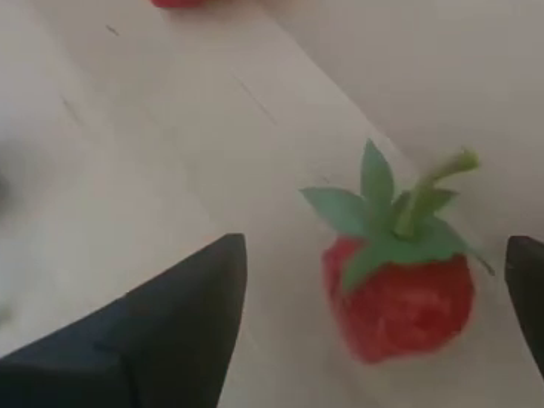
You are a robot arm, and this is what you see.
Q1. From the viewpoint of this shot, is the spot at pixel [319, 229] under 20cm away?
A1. Yes

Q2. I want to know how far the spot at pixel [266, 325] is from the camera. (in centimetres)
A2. 12.8cm

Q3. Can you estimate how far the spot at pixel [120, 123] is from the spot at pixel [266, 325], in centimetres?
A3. 6.8cm

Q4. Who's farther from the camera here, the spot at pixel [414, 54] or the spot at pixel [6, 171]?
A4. The spot at pixel [6, 171]

